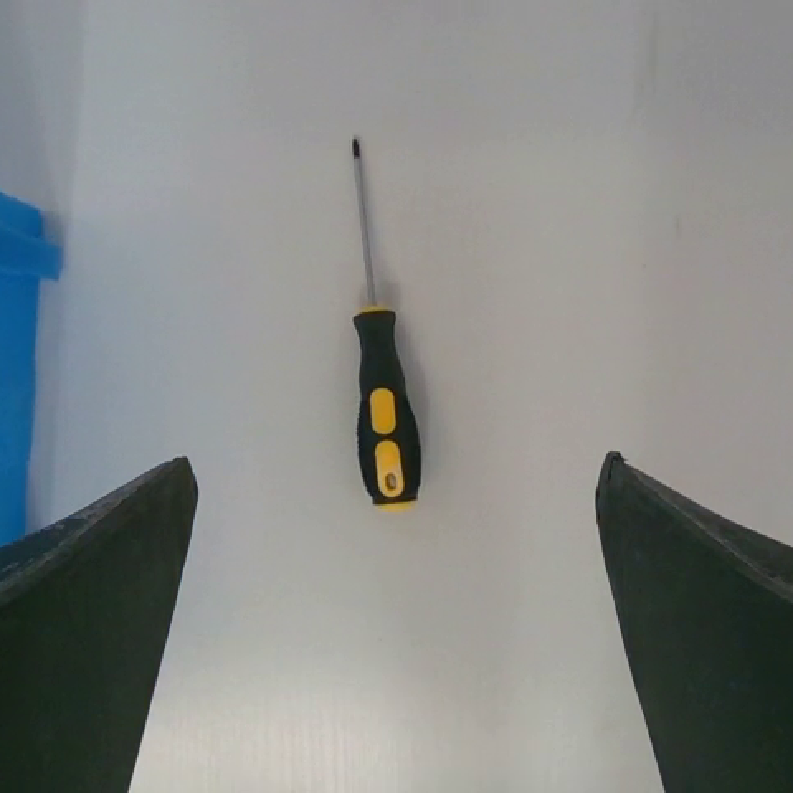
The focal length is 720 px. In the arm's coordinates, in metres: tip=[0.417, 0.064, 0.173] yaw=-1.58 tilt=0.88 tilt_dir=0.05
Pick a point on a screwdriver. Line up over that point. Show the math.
Screwdriver: at (385, 413)
Going straight down, the gripper lands at: (421, 433)
Error right in the picture ≈ -0.014 m
Error up in the picture ≈ 0.008 m
Picture right, in the arm's axes = (cos(yaw), sin(yaw)) = (cos(-1.58), sin(-1.58)) = (-0.009, -1.000)
Picture up, in the arm's axes = (-sin(yaw), cos(yaw)) = (1.000, -0.009)
Move = error right × picture right + error up × picture up = -0.014 × (-0.009, -1.000) + 0.008 × (1.000, -0.009) = (0.008, 0.014) m
New position = tip + move = (0.417, 0.064) + (0.008, 0.014) = (0.425, 0.078) m
Length of the move = √(0.008² + 0.014²) = 0.016 m
Lined up before the move (within 0.02 m)? 0.016 < 0.02, so yes
